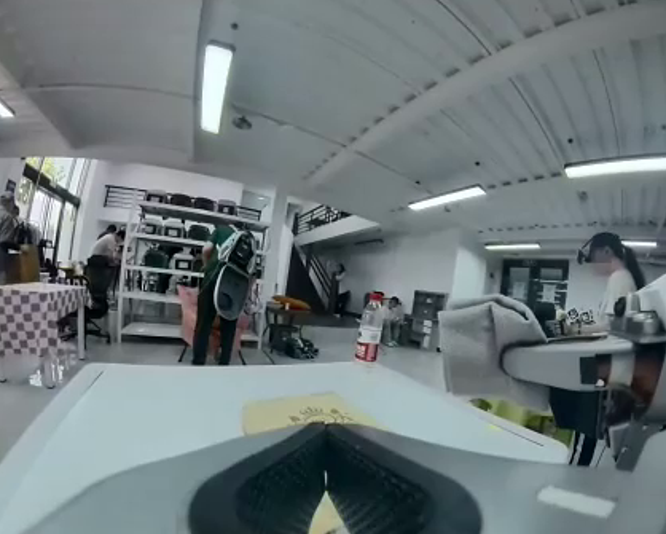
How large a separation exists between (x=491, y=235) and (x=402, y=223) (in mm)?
2289

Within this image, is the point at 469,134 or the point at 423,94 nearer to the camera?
the point at 423,94

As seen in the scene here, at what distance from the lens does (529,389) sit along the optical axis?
153mm

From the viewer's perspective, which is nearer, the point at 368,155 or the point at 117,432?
the point at 117,432

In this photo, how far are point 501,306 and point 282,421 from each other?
0.287 m

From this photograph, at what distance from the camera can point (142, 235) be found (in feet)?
9.268

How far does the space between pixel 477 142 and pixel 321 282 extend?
514.4cm

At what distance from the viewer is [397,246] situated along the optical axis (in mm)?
6315

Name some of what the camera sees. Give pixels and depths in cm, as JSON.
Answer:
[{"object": "book", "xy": [303, 415], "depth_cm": 29.3}]

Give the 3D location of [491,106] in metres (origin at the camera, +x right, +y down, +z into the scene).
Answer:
(1.572, -1.670, 2.015)

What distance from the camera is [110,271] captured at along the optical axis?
266.8cm

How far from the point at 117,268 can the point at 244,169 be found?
2609mm

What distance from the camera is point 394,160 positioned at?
3436 mm

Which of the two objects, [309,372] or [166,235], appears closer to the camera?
[309,372]

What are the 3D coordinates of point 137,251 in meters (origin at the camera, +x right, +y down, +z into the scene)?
(-2.955, -0.341, 3.088)

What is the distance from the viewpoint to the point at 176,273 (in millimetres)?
2924

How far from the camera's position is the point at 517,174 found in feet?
9.818

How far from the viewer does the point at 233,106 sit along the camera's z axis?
2.508 metres
